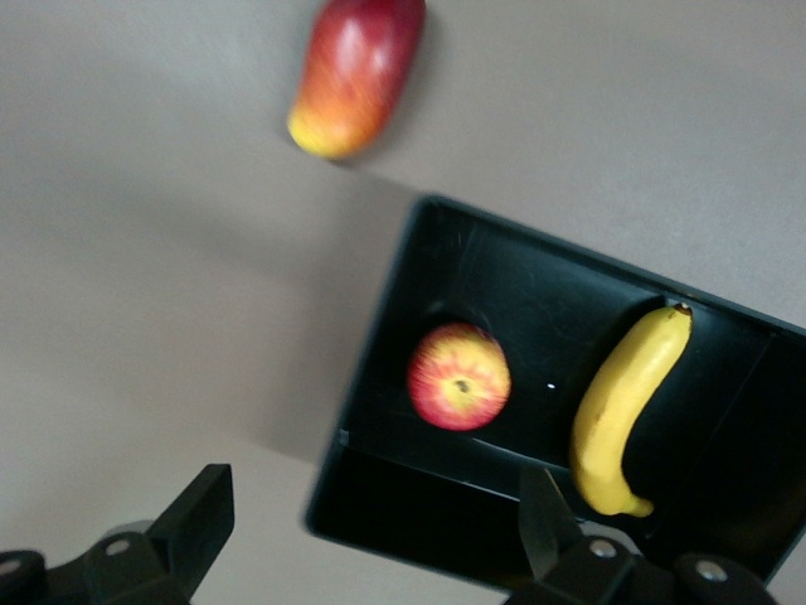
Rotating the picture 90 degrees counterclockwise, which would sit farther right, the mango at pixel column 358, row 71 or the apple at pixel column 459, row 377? The apple
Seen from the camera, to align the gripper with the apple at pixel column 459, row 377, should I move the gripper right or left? Right
